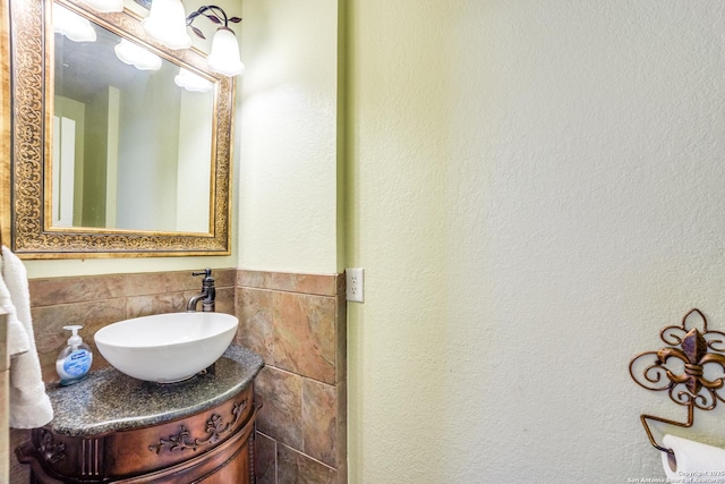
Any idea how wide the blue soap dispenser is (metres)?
0.103

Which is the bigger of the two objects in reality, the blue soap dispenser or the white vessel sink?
white vessel sink

